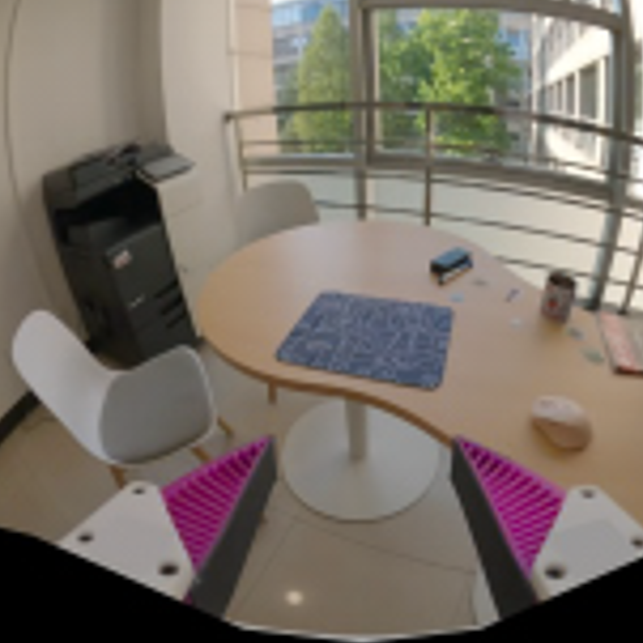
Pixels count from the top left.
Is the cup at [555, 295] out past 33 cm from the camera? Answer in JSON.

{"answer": true}

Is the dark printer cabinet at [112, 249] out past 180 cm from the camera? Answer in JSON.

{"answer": false}

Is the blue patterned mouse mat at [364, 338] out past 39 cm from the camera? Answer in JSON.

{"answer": true}

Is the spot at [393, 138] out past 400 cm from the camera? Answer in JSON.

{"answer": false}

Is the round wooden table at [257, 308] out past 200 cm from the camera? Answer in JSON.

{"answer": false}

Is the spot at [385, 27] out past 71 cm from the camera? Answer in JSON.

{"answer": true}

